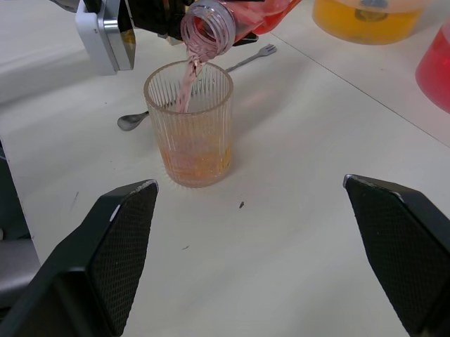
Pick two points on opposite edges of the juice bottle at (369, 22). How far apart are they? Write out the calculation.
True span ~ 14.8 cm
Edges: (315, 22), (416, 22)
Apparent span = 416 - 315 = 101 px
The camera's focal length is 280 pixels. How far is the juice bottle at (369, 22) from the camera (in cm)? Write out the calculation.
Depth = focal length * true span / apparent span = 280 * 14.8 / 101 = 41.0 cm
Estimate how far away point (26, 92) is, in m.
0.340
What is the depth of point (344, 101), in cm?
33.6
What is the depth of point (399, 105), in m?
0.332
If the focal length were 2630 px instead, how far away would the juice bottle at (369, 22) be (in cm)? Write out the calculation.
Depth = focal length * true span / apparent span = 2630 * 14.8 / 101 = 385.4 cm
